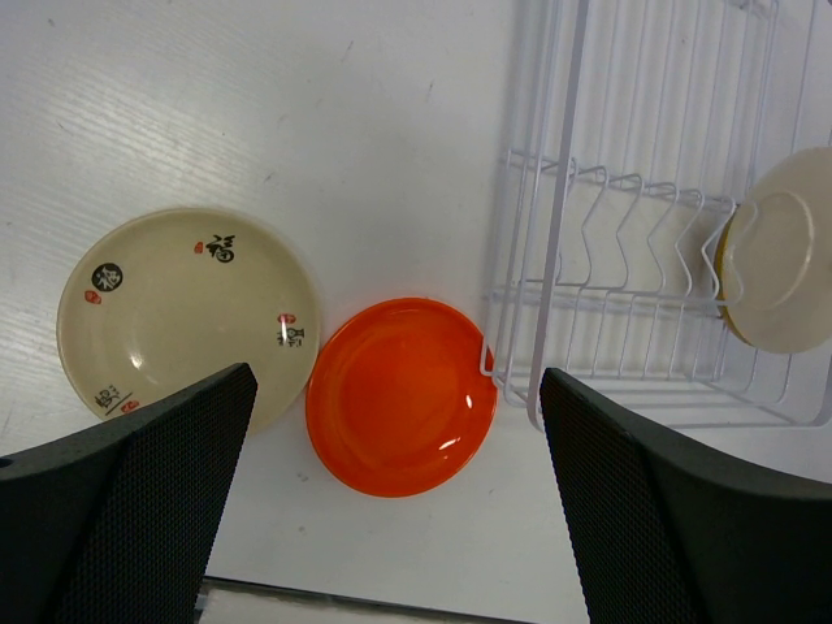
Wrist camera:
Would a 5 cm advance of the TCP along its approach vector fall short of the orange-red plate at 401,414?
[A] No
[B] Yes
B
